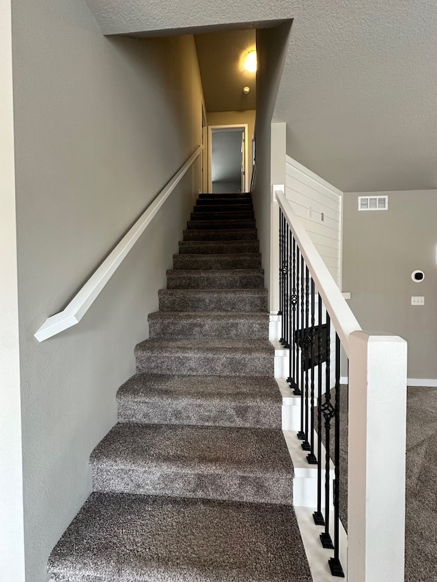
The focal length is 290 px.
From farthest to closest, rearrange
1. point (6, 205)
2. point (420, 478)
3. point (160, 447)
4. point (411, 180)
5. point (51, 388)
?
point (411, 180) → point (420, 478) → point (160, 447) → point (51, 388) → point (6, 205)

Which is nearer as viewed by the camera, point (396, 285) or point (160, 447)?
point (160, 447)

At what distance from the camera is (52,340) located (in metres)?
1.10

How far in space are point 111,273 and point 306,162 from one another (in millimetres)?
2293

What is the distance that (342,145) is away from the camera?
2.45m

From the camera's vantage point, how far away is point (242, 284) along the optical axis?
266 cm

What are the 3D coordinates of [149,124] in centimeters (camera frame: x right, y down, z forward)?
(-53, -126, 220)

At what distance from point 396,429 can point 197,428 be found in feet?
3.49

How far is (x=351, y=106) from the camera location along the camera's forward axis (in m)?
1.92

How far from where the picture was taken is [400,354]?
2.25ft

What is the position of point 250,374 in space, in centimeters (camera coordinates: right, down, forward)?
(20, 52, 182)

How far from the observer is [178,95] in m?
3.25

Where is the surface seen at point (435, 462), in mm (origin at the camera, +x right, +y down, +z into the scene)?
(1434, 1130, 1911)

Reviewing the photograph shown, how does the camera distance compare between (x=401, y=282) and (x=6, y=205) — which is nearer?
(x=6, y=205)

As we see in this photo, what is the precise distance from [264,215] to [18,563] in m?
2.56

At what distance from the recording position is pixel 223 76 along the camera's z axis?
5.25 m

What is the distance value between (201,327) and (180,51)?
10.7 feet

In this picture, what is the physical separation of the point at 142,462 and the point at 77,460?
0.88 ft

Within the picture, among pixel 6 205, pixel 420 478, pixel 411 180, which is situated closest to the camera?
pixel 6 205

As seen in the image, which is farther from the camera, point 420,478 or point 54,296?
point 420,478

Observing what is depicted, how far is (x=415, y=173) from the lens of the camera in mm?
3023

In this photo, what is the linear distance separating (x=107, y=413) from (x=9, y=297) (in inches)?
32.1

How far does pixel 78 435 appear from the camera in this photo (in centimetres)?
124
